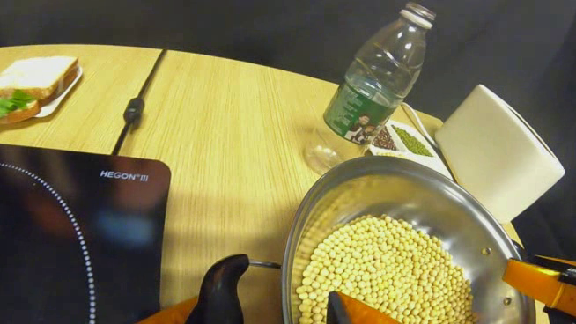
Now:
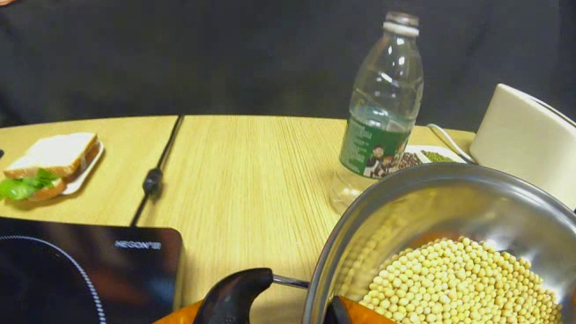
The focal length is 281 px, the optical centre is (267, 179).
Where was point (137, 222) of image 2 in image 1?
[118, 151]
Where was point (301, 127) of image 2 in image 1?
[282, 81]
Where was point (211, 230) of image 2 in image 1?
[189, 166]
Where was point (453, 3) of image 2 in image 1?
[461, 2]
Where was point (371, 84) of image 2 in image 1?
[371, 58]
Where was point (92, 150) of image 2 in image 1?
[71, 73]
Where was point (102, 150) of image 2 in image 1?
[81, 74]
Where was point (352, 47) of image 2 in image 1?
[353, 18]
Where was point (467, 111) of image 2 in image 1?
[440, 99]
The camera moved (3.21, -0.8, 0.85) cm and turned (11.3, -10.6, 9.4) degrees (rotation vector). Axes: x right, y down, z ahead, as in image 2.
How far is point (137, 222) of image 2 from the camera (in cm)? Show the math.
Same point in image 1: (118, 151)
Lens distortion: too large to triangulate
Depth ≈ 26.7 cm
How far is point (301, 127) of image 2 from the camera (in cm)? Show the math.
Same point in image 1: (282, 81)
Lens distortion: too large to triangulate
Depth ≈ 49.5 cm
